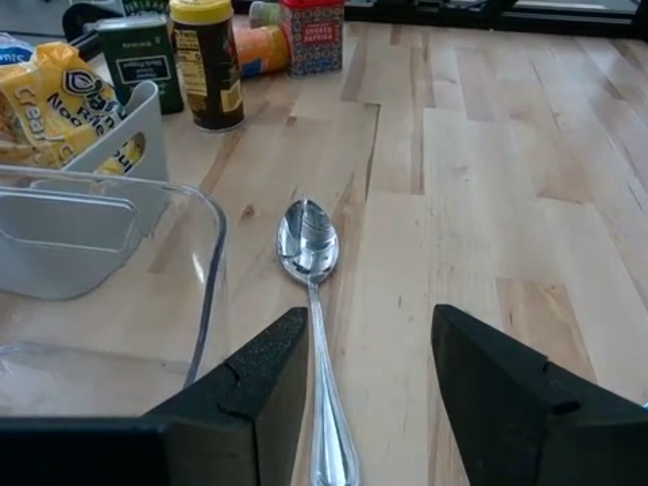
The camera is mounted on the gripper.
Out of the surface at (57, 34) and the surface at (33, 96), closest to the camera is the surface at (33, 96).
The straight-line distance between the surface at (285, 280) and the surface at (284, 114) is 0.22 m.
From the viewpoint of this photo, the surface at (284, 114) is 0.43 m away.
